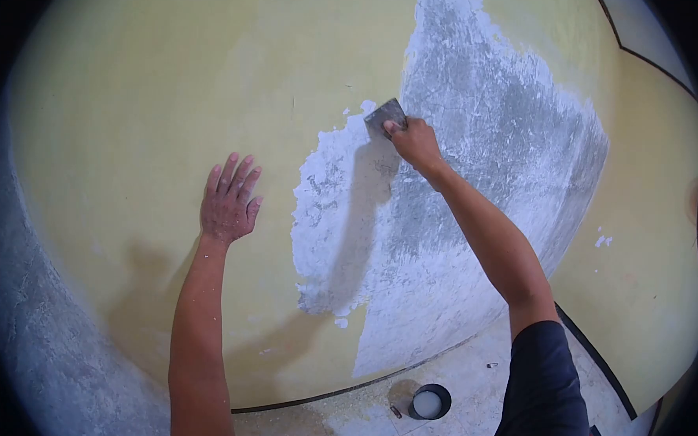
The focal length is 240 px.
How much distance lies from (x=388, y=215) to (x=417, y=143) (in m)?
0.230

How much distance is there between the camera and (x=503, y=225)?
288 millimetres

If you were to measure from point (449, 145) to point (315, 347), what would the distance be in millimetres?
766

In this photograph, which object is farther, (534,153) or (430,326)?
(430,326)

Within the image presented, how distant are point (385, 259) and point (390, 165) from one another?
263mm

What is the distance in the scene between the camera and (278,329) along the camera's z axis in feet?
2.094

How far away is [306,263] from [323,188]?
0.186 meters

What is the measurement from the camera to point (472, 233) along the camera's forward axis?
0.319 m

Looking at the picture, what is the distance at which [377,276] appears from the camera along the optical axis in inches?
25.79

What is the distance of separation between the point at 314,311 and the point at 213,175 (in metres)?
0.462

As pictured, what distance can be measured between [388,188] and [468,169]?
23.7cm

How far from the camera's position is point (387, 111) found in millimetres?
398

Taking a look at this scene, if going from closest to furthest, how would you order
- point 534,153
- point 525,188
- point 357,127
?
point 357,127, point 534,153, point 525,188

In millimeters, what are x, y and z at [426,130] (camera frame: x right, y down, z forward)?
(126, -143, 359)

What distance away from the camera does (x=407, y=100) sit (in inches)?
16.02

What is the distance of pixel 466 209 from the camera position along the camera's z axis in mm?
313

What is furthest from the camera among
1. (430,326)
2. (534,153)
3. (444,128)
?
(430,326)

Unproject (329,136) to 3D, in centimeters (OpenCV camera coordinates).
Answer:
(-3.4, -14.1, 40.1)

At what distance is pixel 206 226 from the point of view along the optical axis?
14.73 inches

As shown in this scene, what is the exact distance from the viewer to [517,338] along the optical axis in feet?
0.701

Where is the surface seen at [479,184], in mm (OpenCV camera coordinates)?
(366, -96, 602)

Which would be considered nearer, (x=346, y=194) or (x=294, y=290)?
(x=346, y=194)

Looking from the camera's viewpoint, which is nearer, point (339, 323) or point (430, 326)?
point (339, 323)
